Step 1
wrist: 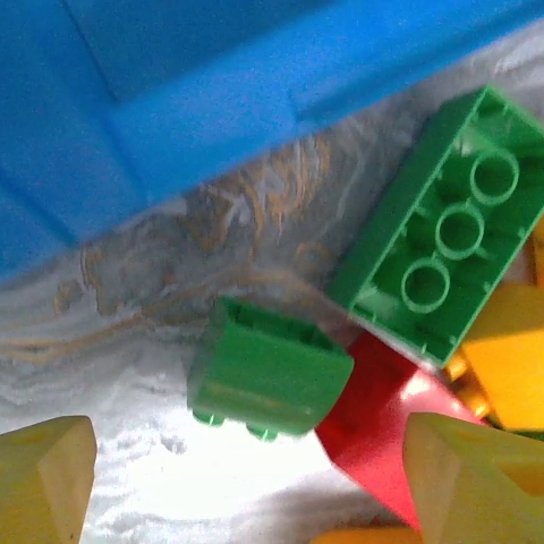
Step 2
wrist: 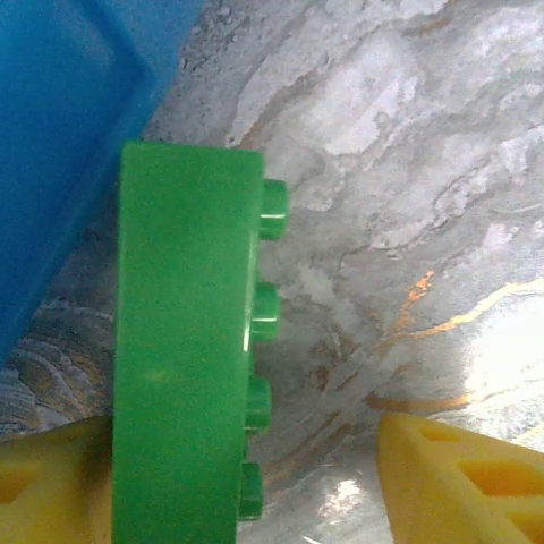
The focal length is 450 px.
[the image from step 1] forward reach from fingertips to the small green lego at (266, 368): 13 mm
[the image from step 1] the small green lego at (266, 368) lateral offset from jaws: right 4 mm
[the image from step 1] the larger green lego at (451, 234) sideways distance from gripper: right 54 mm
